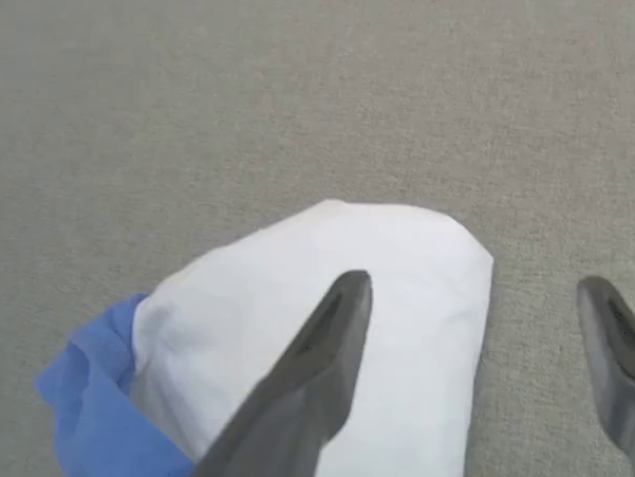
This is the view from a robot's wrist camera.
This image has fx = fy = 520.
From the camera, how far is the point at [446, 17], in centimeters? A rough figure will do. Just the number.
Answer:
31
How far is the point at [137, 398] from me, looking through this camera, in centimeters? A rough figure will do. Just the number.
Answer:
22
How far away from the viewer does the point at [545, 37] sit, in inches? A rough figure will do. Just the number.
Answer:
11
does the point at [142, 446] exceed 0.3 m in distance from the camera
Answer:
nope
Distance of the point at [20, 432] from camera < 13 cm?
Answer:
nope
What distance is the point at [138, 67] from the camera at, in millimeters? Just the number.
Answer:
400
